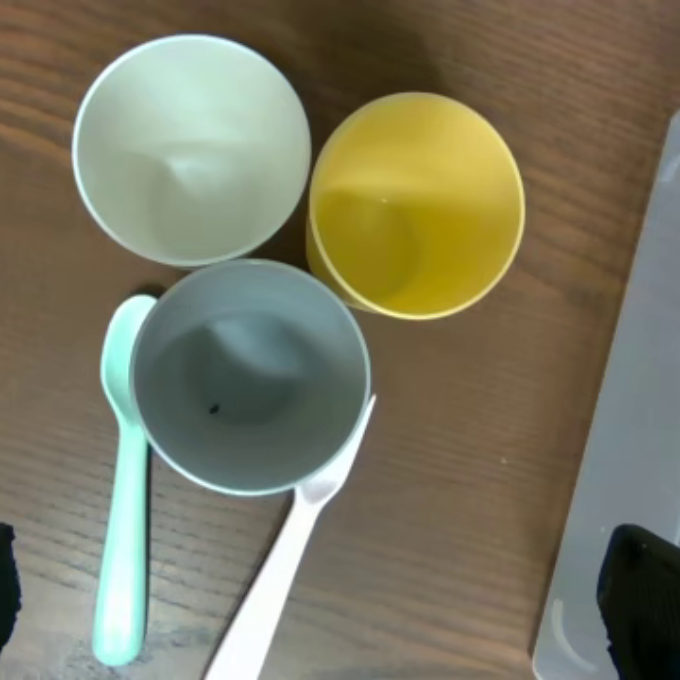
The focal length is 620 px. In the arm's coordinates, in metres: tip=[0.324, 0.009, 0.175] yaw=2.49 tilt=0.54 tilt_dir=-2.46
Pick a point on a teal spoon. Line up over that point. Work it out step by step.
Teal spoon: at (118, 631)
Spot straight below the gripper: (248, 455)
Gap right in the picture ≈ -0.053 m
Gap up in the picture ≈ -0.083 m
Picture right, in the arm's axes = (cos(yaw), sin(yaw)) = (cos(2.49), sin(2.49)) = (-0.795, 0.606)
Picture up, in the arm's axes = (-sin(yaw), cos(yaw)) = (-0.606, -0.795)
Move = gap right × picture right + gap up × picture up = -0.053 × (-0.795, 0.606) + (-0.083) × (-0.606, -0.795) = (0.092, 0.034) m
New position = tip + move = (0.324, 0.009) + (0.092, 0.034) = (0.416, 0.043) m
Length of the move = √(0.092² + 0.034²) = 0.098 m
Lined up before moving (within 0.02 m)? 0.098 ≥ 0.02, so no
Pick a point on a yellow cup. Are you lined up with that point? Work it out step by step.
Yellow cup: at (416, 191)
Spot straight below the gripper: (248, 455)
Gap right in the picture ≈ 0.076 m
Gap up in the picture ≈ 0.112 m
Picture right, in the arm's axes = (cos(yaw), sin(yaw)) = (cos(2.49), sin(2.49)) = (-0.795, 0.606)
Picture up, in the arm's axes = (-sin(yaw), cos(yaw)) = (-0.606, -0.795)
Move = gap right × picture right + gap up × picture up = 0.076 × (-0.795, 0.606) + 0.112 × (-0.606, -0.795) = (-0.128, -0.043) m
New position = tip + move = (0.324, 0.009) + (-0.128, -0.043) = (0.196, -0.034) m
Length of the move = √((-0.128)² + (-0.043)²) = 0.135 m
Lined up (within 0.02 m)? 0.135 ≥ 0.02, so no
